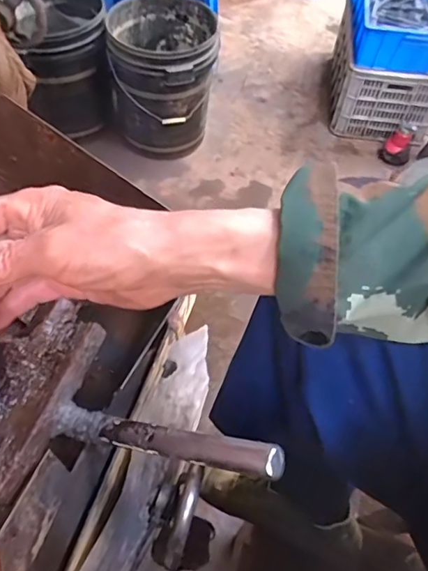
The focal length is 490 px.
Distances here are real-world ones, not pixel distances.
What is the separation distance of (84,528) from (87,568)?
1.24 inches

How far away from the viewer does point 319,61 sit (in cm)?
238.9

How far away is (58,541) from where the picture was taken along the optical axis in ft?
1.284

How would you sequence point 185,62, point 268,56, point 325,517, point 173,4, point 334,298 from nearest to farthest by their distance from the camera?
point 334,298
point 325,517
point 185,62
point 173,4
point 268,56

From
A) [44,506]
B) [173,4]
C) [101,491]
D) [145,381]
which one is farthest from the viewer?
[173,4]

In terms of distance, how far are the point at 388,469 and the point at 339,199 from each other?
217mm

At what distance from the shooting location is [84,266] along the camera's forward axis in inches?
10.26

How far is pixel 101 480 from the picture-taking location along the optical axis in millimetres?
434

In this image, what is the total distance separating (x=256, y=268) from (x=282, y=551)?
0.523 meters

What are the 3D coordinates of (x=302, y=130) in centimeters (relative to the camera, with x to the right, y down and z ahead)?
(34.0, -60.6, 191.5)

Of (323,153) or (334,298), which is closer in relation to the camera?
(334,298)

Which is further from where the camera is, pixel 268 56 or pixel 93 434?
pixel 268 56

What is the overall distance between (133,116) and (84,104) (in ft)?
0.603

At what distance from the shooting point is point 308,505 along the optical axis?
0.624 meters

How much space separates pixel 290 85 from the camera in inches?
91.16

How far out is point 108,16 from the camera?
1.733 metres

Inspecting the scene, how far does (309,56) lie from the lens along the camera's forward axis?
239.2cm

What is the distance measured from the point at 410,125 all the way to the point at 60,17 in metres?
1.397

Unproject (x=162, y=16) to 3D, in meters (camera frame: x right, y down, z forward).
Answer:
(-0.189, -0.974, 1.739)

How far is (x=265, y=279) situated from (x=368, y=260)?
0.059m

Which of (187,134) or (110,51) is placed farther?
(187,134)

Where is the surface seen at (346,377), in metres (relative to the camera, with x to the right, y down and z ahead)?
(0.099, 0.069, 0.376)

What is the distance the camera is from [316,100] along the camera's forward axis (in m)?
2.210
